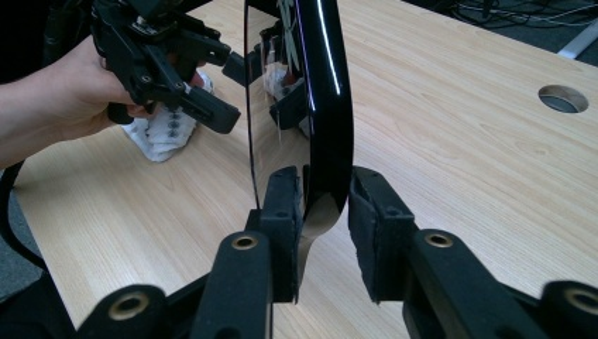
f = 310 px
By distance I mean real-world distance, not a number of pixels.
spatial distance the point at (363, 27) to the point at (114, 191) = 410 millimeters
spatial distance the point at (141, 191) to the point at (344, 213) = 209 millimeters
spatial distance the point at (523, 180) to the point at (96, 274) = 405 millimeters
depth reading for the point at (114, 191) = 320 millimeters
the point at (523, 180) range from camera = 294 millimeters
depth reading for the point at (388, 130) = 344 millimeters
